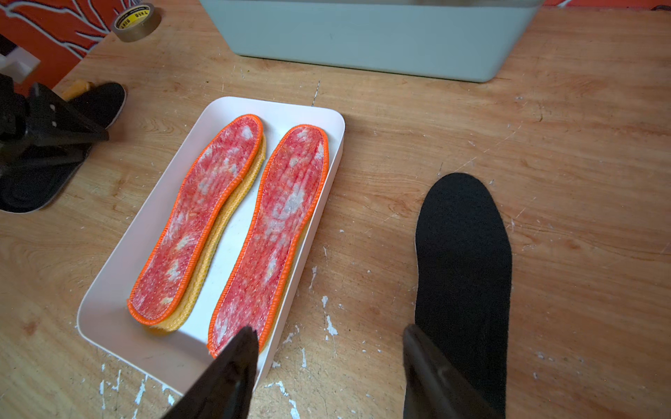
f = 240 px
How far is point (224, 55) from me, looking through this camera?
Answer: 16.5 inches
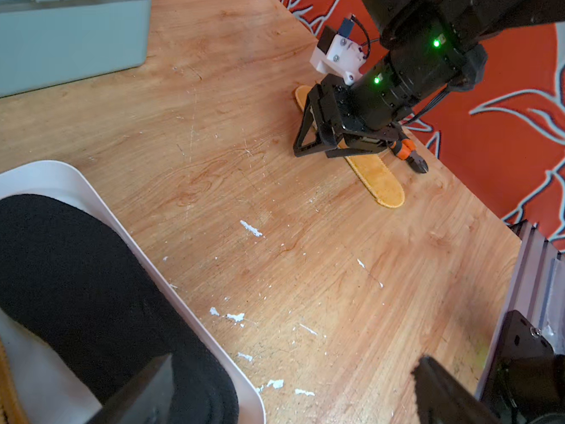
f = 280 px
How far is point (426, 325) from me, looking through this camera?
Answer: 13.1 inches
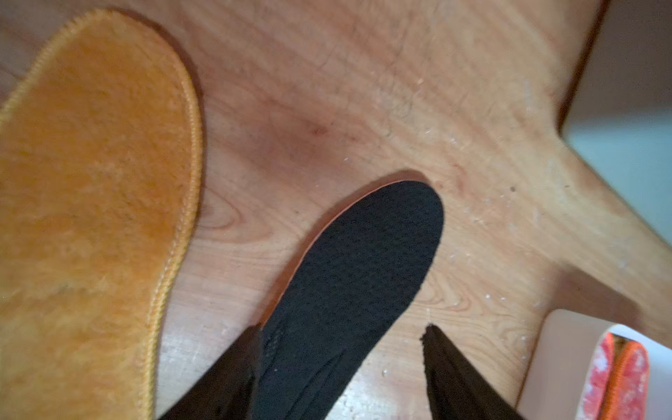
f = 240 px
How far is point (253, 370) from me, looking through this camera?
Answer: 3.5 inches
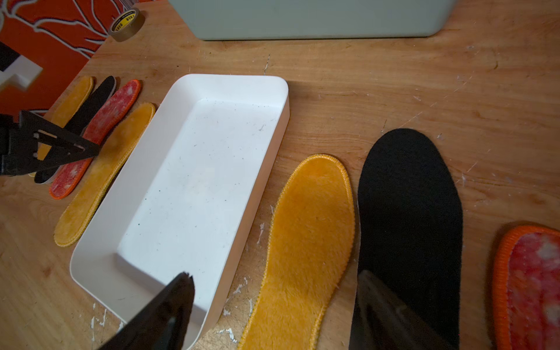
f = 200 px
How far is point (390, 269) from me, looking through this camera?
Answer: 6.4 inches
